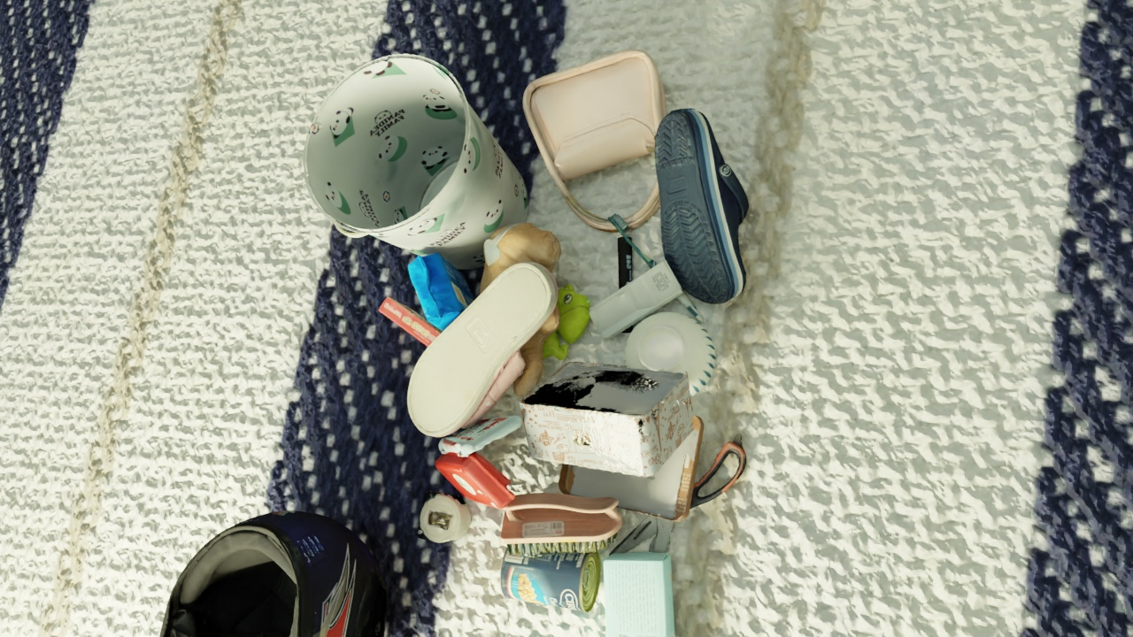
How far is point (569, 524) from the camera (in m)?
0.95
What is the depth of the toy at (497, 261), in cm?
107.5
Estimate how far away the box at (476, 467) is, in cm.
102.1
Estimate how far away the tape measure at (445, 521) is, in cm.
109.7
